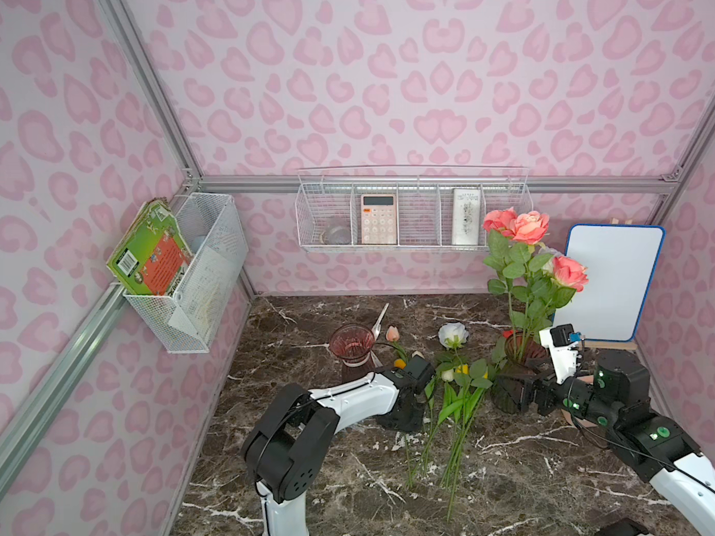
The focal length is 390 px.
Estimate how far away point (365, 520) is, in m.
0.811
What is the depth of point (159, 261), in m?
0.750
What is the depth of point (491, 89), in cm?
83.7
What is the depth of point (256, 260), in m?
1.179
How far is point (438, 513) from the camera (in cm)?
81.9
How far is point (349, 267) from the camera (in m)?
1.202
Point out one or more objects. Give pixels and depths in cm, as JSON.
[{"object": "white mesh side basket", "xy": [188, 320], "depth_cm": 73.5}, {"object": "round metal tin", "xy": [336, 235], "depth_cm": 95.0}, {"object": "white remote control", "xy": [466, 209], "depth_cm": 93.8}, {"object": "pink calculator", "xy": [378, 211], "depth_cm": 95.4}, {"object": "green red book", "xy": [150, 255], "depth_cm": 72.8}]
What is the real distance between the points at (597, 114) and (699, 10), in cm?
22.4
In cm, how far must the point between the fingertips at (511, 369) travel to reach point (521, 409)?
10.2
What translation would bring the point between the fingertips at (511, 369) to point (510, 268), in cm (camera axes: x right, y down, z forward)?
0.6, -19.5, 3.4
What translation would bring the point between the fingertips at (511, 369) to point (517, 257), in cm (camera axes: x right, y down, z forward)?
1.6, -21.4, 2.1
